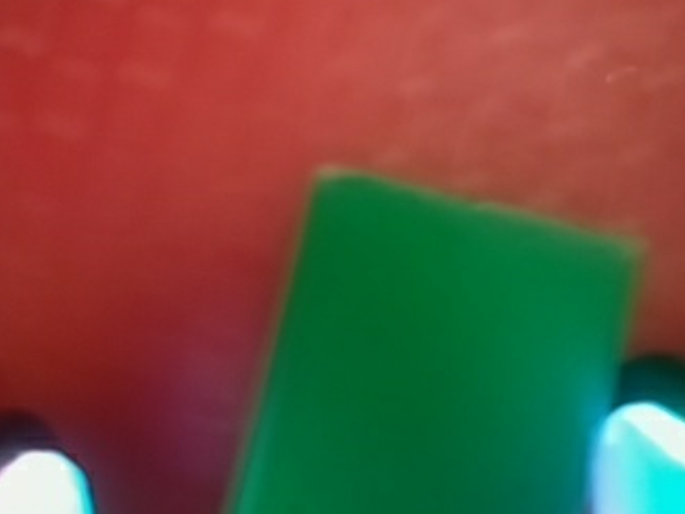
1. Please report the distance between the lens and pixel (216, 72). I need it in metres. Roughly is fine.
Roughly 0.08 metres.
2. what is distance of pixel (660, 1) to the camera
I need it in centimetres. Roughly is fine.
8 centimetres.
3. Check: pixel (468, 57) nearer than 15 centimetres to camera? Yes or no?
Yes.
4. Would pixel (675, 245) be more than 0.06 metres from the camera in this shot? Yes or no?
Yes.
